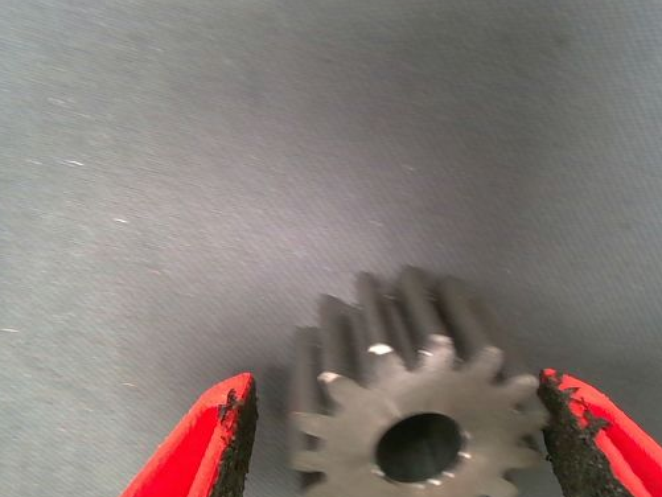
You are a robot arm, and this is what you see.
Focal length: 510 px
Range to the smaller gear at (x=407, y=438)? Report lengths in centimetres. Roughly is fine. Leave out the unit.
9
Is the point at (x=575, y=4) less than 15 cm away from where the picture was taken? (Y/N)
Y
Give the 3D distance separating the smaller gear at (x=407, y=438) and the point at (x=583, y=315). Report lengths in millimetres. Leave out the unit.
47
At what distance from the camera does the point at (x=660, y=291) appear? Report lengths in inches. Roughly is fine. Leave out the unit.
4
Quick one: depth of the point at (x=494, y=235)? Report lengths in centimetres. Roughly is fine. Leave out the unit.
10
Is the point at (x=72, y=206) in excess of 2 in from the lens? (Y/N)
Y
